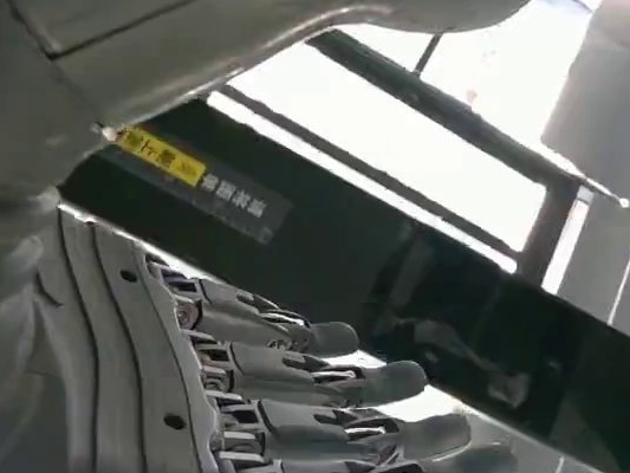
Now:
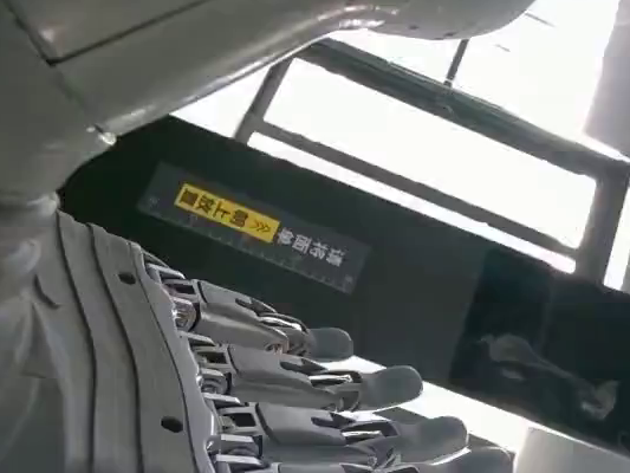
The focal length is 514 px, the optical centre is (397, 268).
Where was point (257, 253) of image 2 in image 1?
[179, 194]
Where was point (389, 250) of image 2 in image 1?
[310, 208]
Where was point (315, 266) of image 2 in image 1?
[236, 214]
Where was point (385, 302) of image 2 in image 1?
[300, 257]
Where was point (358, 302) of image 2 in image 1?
[274, 254]
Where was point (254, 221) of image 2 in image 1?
[181, 163]
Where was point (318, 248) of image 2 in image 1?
[241, 197]
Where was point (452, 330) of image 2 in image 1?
[360, 291]
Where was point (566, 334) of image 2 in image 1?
[467, 308]
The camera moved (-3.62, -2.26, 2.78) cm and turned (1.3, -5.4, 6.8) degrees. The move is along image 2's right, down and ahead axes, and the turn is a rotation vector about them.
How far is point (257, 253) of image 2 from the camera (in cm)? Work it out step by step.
In image 1: (179, 194)
Lens distortion: small
Corrected for the turn = (179, 194) rotated by (-1.3, 5.4, -6.8) degrees = (228, 231)
Shift in x = 228 − 257 = -29 px
Pixels from centre = 228 − 397 = -169 px
Depth = (focal length × move right − pixels from centre × move ahead) ÷ shift = (514 × (-3.62) − (-169) × 2.78) ÷ (-29) = (-1860.68 − (-469.82)) ÷ (-29) = -1390.86 ÷ (-29) = 48.0 cm
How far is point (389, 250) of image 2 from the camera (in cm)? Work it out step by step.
In image 1: (310, 208)
Lens distortion: small
Corrected for the turn = (310, 208) rotated by (-1.3, 5.4, -6.8) degrees = (354, 228)
Shift in x = 354 − 389 = -35 px
Pixels from centre = 354 − 397 = -43 px
Depth = (focal length × move right − pixels from centre × move ahead) ÷ shift = (514 × (-3.62) − (-43) × 2.78) ÷ (-35) = (-1860.68 − (-119.54)) ÷ (-35) = -1741.14 ÷ (-35) = 49.7 cm
